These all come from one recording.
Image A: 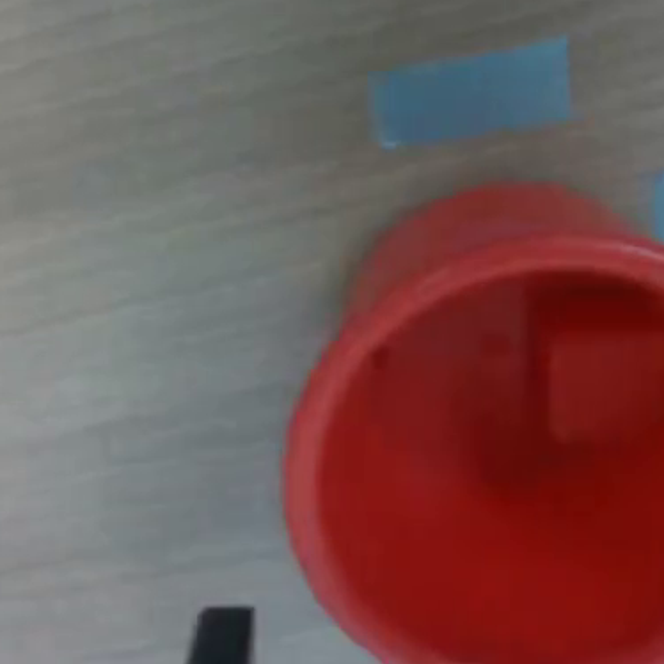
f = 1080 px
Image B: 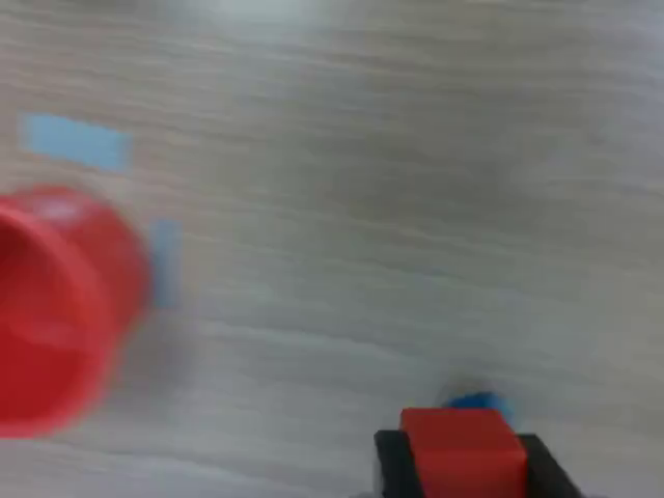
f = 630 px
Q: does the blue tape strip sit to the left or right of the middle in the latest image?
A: left
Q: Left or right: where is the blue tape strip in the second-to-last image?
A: right
